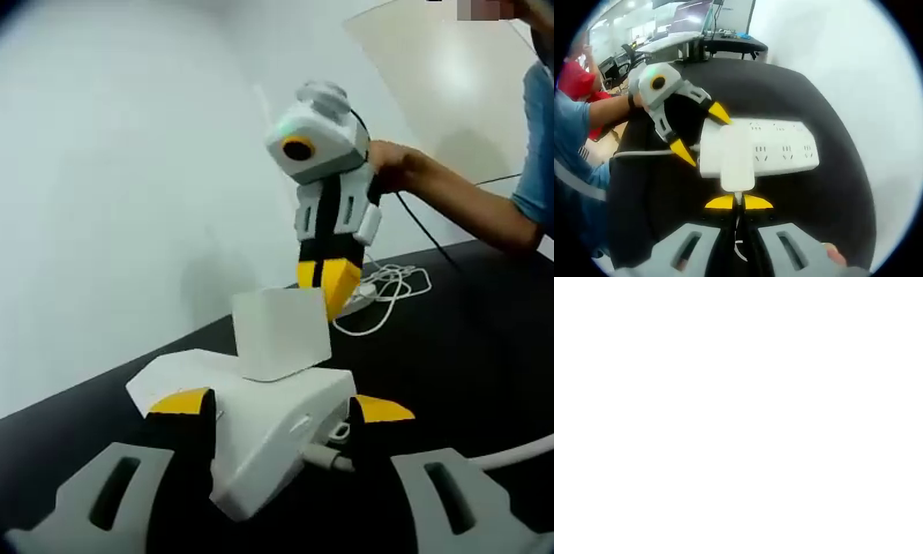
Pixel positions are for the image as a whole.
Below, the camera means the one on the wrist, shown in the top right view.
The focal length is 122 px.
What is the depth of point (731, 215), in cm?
7.0
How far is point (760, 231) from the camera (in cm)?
5.1
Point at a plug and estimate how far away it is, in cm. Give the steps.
Pixel: (737, 157)
Edges: (722, 158), (752, 157)
Span in the image = √((752 − 722)² + (158 − 157)²) = 30 px
Physical span ≈ 3.1 cm
Distance = focal length × physical span ÷ span in the image = 122 × 3.1 ÷ 30 = 12.6 cm
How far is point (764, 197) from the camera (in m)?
0.165
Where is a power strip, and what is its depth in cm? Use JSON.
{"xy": [787, 153], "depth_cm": 18.0}
